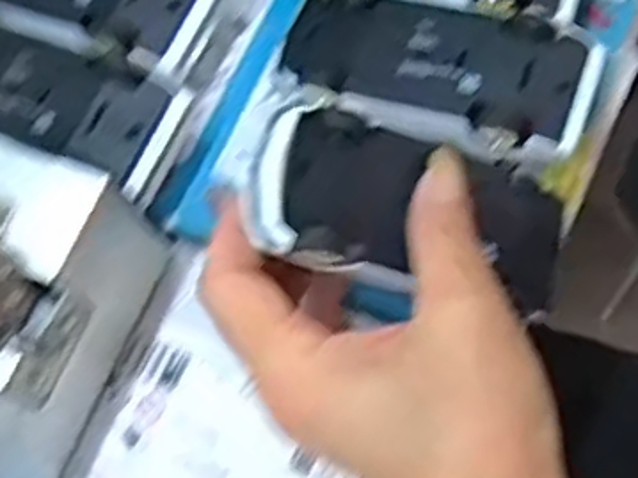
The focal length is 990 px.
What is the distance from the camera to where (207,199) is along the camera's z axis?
419 millimetres

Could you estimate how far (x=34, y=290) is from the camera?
334 mm

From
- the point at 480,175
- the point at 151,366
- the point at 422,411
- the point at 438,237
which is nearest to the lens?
the point at 422,411

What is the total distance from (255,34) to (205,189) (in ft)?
0.240

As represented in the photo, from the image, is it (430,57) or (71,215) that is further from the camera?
(430,57)

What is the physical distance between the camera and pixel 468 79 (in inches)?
14.98

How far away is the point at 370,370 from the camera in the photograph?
0.294m

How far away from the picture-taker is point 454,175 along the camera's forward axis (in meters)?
0.336

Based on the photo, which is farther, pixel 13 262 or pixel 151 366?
pixel 151 366

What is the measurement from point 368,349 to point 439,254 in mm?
39

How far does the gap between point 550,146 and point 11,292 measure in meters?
0.196

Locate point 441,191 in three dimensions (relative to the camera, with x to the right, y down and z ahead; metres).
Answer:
(0.041, -0.016, 0.331)

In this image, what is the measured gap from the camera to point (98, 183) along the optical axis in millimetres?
342

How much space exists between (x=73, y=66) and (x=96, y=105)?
22 mm

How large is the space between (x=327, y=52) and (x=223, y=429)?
0.156 metres

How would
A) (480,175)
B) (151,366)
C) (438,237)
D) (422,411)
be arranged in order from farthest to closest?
(151,366), (480,175), (438,237), (422,411)

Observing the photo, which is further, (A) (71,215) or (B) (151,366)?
(B) (151,366)

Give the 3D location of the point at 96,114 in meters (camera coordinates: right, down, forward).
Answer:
(-0.085, -0.048, 0.397)

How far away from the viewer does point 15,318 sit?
1.078 feet

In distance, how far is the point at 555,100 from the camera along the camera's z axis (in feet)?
1.215

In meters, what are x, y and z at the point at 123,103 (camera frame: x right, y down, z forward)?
(-0.075, -0.053, 0.396)

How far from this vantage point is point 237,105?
1.408ft

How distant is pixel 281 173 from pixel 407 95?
3.51 inches
